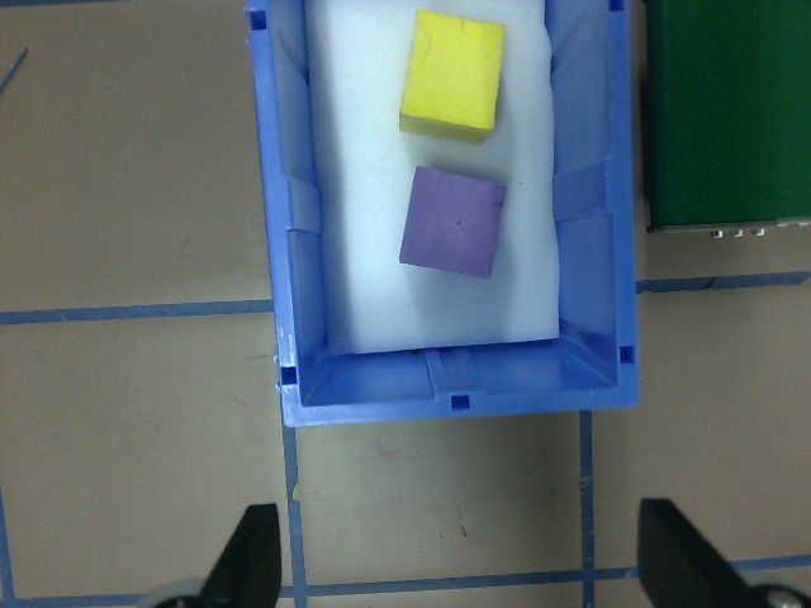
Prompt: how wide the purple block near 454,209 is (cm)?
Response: 5.7 centimeters

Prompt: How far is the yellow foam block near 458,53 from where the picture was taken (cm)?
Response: 35.7 centimeters

